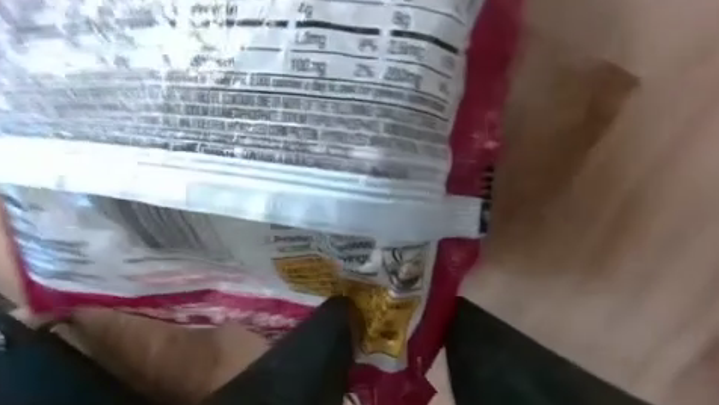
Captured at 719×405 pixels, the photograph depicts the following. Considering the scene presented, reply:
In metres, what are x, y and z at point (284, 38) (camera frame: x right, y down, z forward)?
(-0.012, -0.027, 0.082)

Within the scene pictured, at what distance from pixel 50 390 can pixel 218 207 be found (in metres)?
0.14

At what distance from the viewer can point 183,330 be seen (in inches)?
6.66

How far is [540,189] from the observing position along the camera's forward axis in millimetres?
110

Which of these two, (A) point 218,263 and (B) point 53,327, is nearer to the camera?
(A) point 218,263

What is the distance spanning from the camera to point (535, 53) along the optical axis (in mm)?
102

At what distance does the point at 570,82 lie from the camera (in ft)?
0.33

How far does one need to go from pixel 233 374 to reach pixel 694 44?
158 mm

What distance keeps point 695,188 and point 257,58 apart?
0.09 meters

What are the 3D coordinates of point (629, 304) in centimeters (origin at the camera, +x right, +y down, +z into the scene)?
(6.2, 2.3, 11.0)

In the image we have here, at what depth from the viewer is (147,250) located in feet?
0.35

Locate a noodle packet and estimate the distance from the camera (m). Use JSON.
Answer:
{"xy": [249, 124], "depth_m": 0.084}

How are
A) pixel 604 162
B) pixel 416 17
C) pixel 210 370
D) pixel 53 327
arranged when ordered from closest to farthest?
pixel 416 17 < pixel 604 162 < pixel 210 370 < pixel 53 327

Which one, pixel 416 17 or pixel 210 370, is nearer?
pixel 416 17

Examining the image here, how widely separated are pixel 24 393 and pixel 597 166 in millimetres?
209

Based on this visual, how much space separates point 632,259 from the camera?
10.7cm

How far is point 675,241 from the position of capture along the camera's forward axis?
103 millimetres

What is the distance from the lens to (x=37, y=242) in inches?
4.52
